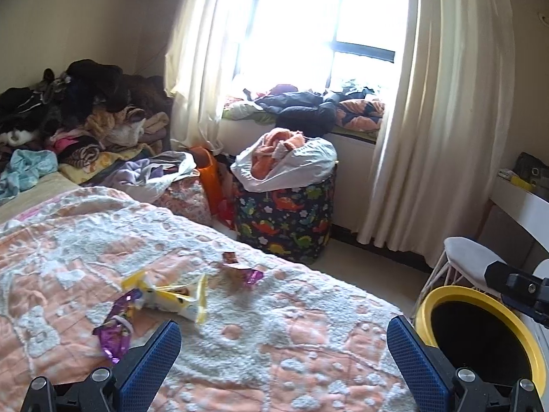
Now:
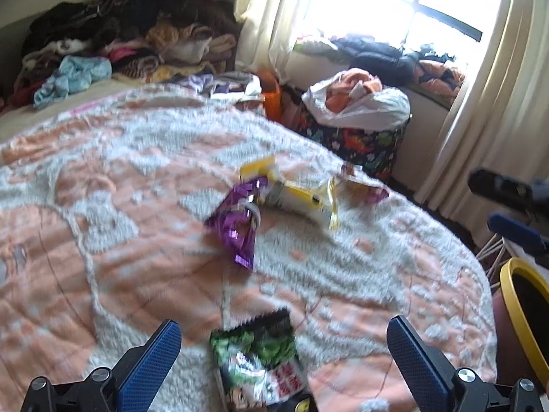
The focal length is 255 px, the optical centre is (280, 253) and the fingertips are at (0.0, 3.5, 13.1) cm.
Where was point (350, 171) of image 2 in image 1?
[232, 258]
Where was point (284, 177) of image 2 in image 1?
[160, 282]
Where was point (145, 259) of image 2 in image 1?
[62, 361]
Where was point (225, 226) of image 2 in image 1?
[102, 338]
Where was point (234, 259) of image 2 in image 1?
[112, 361]
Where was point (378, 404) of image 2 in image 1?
out of view
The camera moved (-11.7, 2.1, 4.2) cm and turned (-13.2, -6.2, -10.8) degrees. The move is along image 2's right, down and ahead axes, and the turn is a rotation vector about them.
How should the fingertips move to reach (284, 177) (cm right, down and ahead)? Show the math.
Match in image 1: (160, 282)
Lens distortion: too large to triangulate
Depth ≈ 28.2 cm
Right of the camera ≈ 0.5 cm
Down from the camera ≈ -8.7 cm
From the fingertips = (right, down, depth) - fingertips = (0.5, -8.7, 28.2) - (0.0, 3.5, 13.1) = (0.5, -12.2, 15.1) cm
Between the fingers? no
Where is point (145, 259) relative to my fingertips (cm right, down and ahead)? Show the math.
Match in image 1: (62, 361)
Lens distortion: too large to triangulate
Depth ≈ 16.9 cm
Right of the camera ≈ -10.0 cm
Down from the camera ≈ 0.4 cm
From the fingertips = (right, down, depth) - fingertips = (-10.0, 0.4, 16.9) - (0.0, 3.5, 13.1) = (-10.0, -3.1, 3.8) cm
Between the fingers? no
